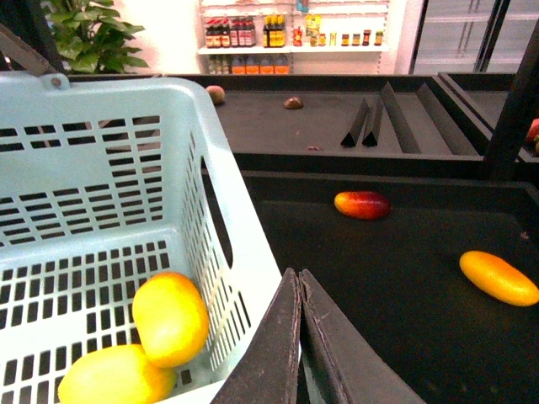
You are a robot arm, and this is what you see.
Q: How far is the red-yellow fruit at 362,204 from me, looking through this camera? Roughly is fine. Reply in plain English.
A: Looking through the camera, the red-yellow fruit at 362,204 is about 75 centimetres away.
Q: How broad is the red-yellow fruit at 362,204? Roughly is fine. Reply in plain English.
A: The real-world width of the red-yellow fruit at 362,204 is close to 7 centimetres.
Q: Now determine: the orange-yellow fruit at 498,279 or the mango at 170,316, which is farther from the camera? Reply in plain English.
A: Depth comparison of the orange-yellow fruit at 498,279 and the mango at 170,316: the farther is the orange-yellow fruit.
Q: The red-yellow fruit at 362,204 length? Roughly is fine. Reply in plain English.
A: The longest side of the red-yellow fruit at 362,204 is approximately 12 centimetres.
